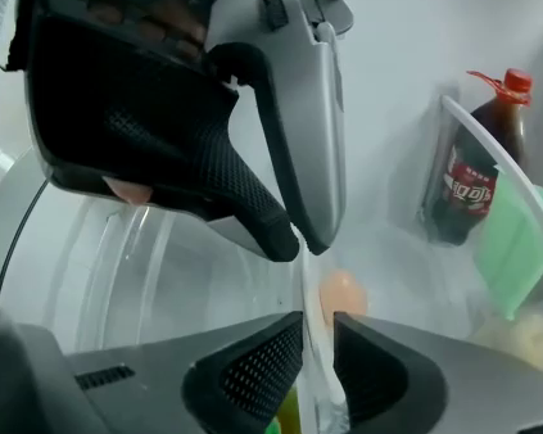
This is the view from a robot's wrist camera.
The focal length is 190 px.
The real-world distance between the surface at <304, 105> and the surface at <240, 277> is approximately 46.0 centimeters.
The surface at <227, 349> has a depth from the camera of 5.4 centimeters.
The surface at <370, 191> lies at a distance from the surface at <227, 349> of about 32.8 centimeters.
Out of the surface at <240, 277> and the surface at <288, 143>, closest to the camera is the surface at <288, 143>.
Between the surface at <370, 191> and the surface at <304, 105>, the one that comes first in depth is the surface at <304, 105>.
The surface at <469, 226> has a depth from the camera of 20.2 centimeters.
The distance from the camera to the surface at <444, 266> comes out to 27.4 centimeters.
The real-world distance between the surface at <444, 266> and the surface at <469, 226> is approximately 11.4 centimeters.
